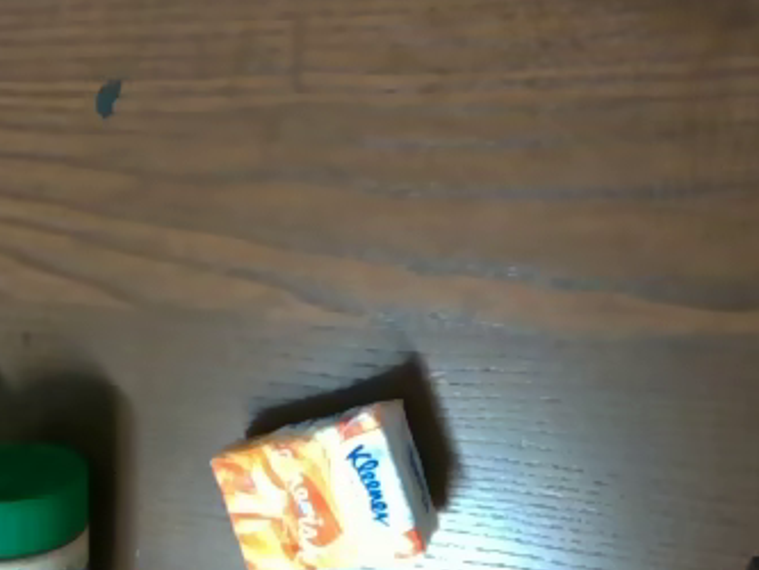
Which way, right or left, should the green lid be shifted to be centred horizontally in the image?
Answer: right
Horizontal direction for moving the green lid to the orange packet? (left/right)
Answer: right
Is the orange packet too wide for the robot's fingers, which open to 4 in?
Answer: nope
